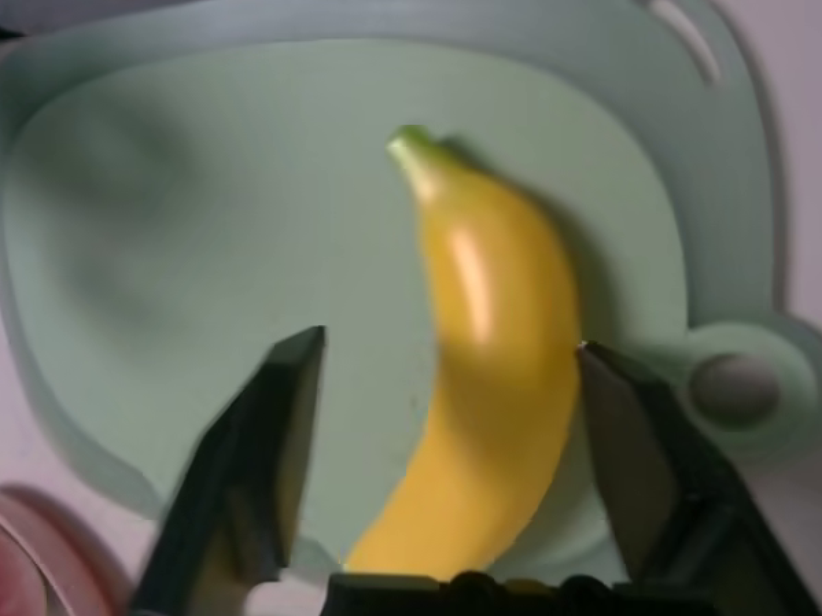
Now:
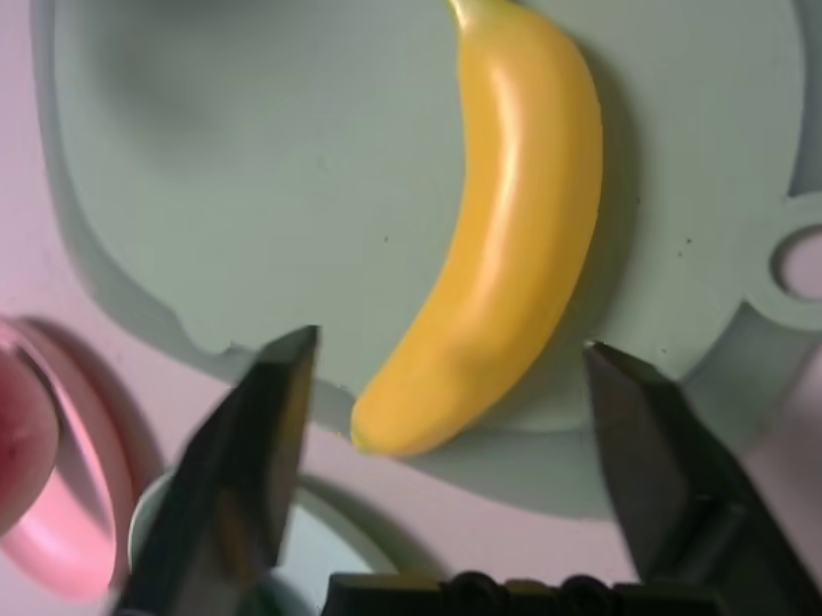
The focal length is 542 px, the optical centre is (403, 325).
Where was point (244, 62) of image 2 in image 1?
[172, 235]
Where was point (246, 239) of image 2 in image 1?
[198, 398]
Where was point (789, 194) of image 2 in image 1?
[689, 325]
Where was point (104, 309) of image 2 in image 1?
[78, 471]
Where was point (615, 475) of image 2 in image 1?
on the gripper
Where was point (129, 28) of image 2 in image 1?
[67, 211]
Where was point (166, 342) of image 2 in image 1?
[139, 500]
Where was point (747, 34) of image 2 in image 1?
[616, 185]
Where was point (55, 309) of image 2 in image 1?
[32, 473]
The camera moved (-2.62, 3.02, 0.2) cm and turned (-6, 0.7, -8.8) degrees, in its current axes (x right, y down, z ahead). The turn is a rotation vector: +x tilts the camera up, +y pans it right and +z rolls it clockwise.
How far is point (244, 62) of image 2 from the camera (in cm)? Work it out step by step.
Match in image 1: (172, 235)
Lens distortion: small
Corrected for the turn = (172, 235) rotated by (6, -0.7, 8.8) degrees = (179, 139)
Disparity in y = 139 - 62 = 77 px
Pixels from centre = 139 - 325 = -186 px
Depth = (focal length · move down - pixels from centre · move ahead) / disparity = (542 · 3.02 - (-186) · 0.2) / 77 = (1636.84 - (-37.2)) / 77 = 1674.04 / 77 = 21.7 cm
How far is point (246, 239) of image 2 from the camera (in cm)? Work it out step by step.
Match in image 1: (198, 398)
Lens distortion: small
Corrected for the turn = (198, 398) rotated by (6, -0.7, 8.8) degrees = (187, 309)
Disparity in y = 309 - 239 = 70 px
Pixels from centre = 309 - 325 = -16 px
Depth = (focal length · move down - pixels from centre · move ahead) / disparity = (542 · 3.02 - (-16) · 0.2) / 70 = (1636.84 - (-3.2)) / 70 = 1640.04 / 70 = 23.4 cm
